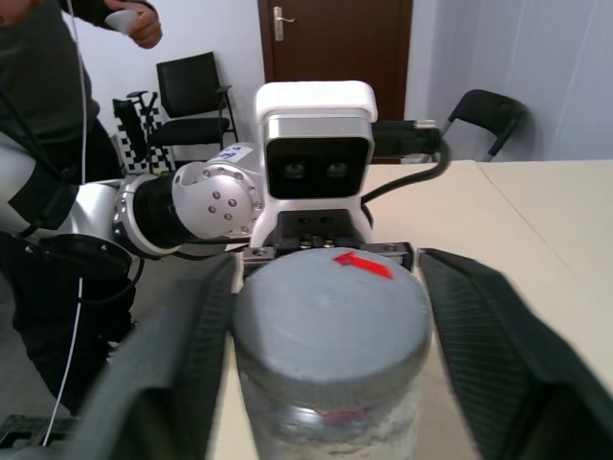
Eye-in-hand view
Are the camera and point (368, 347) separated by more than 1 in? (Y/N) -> Y
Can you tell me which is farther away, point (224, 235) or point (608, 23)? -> point (608, 23)
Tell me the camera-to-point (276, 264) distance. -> 4.0 in
